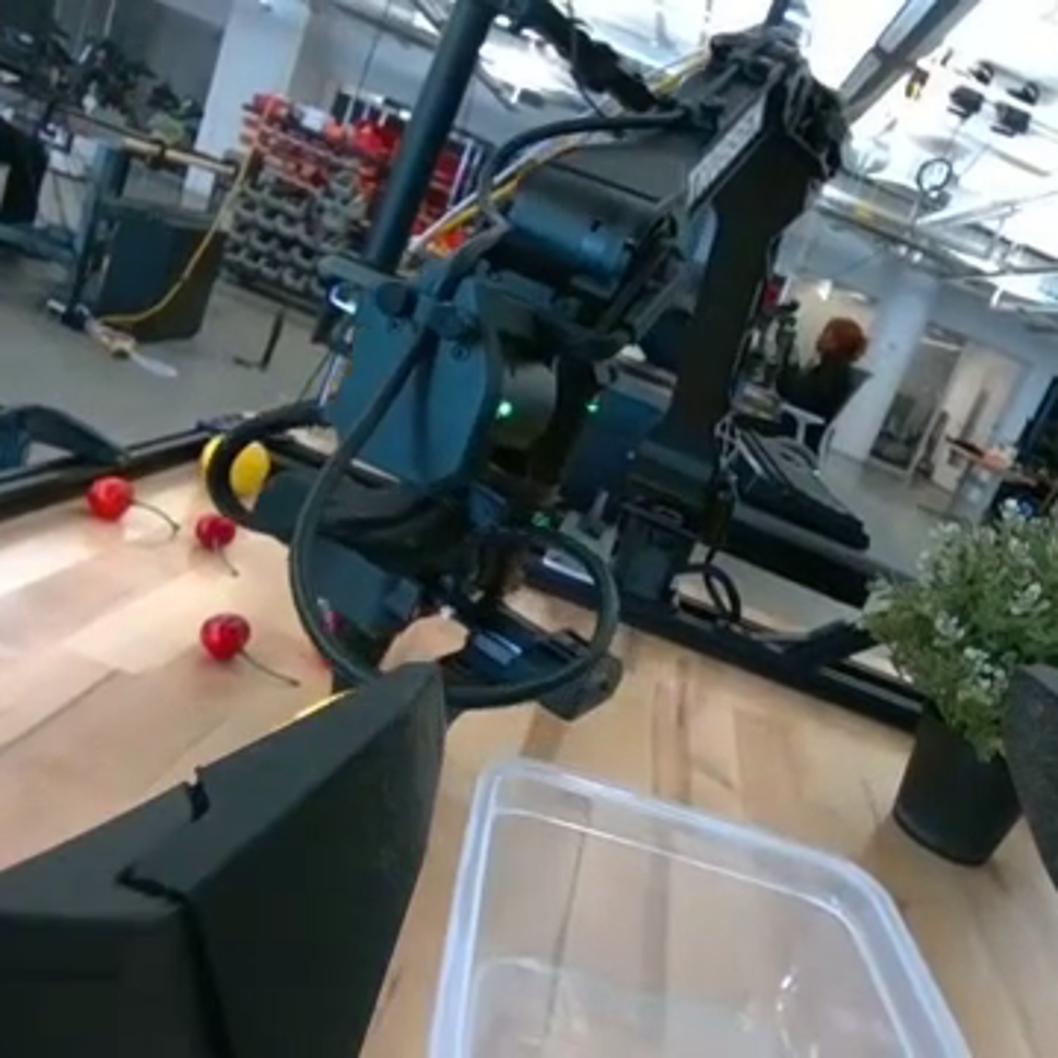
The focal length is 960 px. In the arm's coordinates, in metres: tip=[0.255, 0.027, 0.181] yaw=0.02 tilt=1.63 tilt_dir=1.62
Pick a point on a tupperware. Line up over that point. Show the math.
Tupperware: pixel (680, 912)
Spot straight below the gripper: below the picture
Error right in the picture ~ 0.082 m
Error up in the picture ~ 0.244 m
Picture right, in the arm's axes = (cos(yaw), sin(yaw)) = (cos(0.02), sin(0.02)) = (1.000, 0.020)
Picture up, in the arm's axes = (-sin(yaw), cos(yaw)) = (-0.020, 1.000)
Move = error right * picture right + error up * picture up = 0.082 * (1.000, 0.020) + 0.244 * (-0.020, 1.000) = (0.077, 0.246) m
Target = tip + move = (0.255, 0.027) + (0.077, 0.246) = (0.332, 0.273) m
Length of the move = sqrt(0.077**2 + 0.246**2) = 0.258 m
Lined up already (within 0.02 m)? 0.258 >= 0.02, so no
